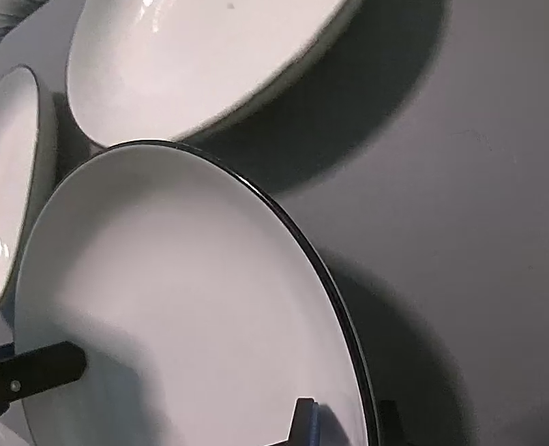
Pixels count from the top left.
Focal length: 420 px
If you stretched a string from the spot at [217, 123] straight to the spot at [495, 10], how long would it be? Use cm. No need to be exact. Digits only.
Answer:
11
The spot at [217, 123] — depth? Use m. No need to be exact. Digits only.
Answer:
0.15
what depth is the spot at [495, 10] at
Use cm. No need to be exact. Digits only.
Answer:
13
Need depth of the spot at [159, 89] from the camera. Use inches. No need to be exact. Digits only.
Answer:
7
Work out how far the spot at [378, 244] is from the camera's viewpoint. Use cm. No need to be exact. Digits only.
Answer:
14
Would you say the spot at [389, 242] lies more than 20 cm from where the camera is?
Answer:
no
